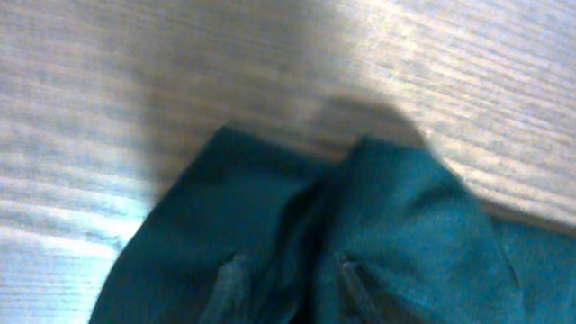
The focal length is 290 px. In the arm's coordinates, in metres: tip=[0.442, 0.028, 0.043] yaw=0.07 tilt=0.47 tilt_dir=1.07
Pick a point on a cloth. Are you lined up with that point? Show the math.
Cloth: at (286, 238)
Where the gripper would land: (262, 227)
Offset right in the picture ~ 0.012 m
Offset up in the picture ~ -0.007 m
Picture right, in the arm's axes = (cos(yaw), sin(yaw)) = (cos(0.07), sin(0.07)) = (0.998, 0.070)
Picture up, in the arm's axes = (-sin(yaw), cos(yaw)) = (-0.070, 0.998)
Move = offset right * picture right + offset up * picture up = 0.012 * (0.998, 0.070) + (-0.007) * (-0.070, 0.998) = (0.012, -0.006) m
Target = tip + move = (0.442, 0.028) + (0.012, -0.006) = (0.454, 0.022) m
Length of the move = sqrt(0.012**2 + (-0.006)**2) = 0.013 m
Lined up (within 0.02 m)? 0.013 < 0.02, so yes
